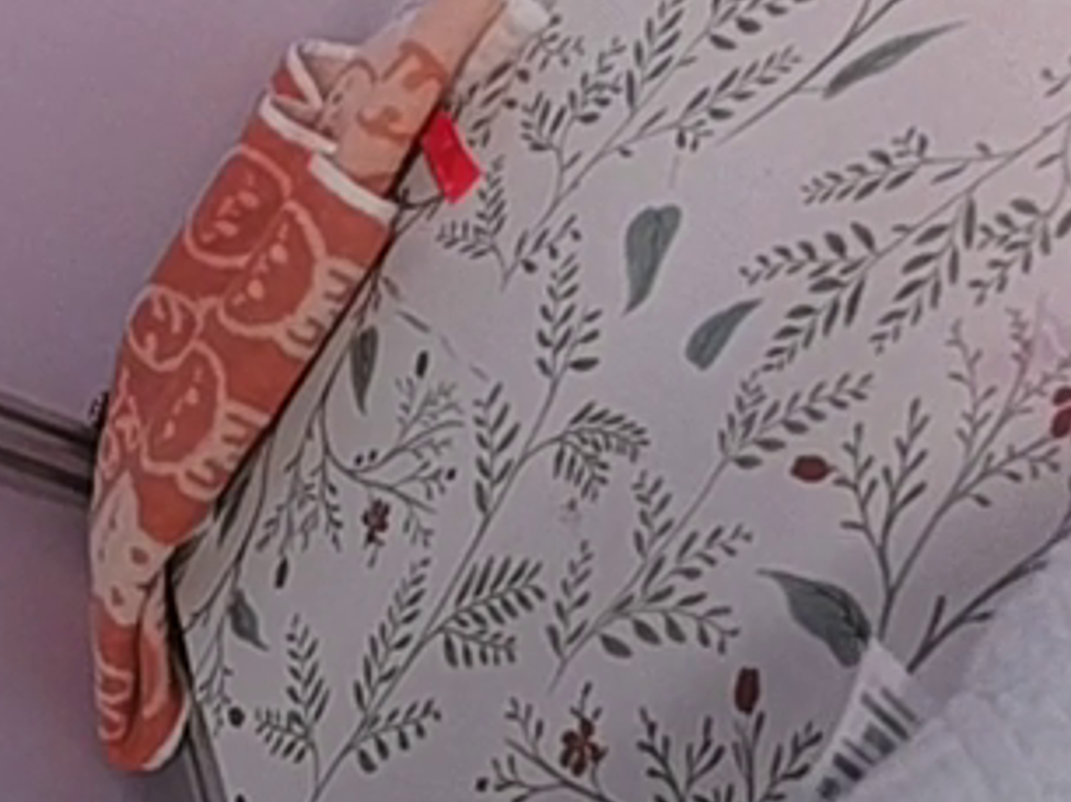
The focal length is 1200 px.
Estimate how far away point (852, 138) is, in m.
0.267
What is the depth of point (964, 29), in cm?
24.8
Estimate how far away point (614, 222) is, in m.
0.323
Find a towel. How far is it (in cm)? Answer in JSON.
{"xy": [288, 225], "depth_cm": 38.7}
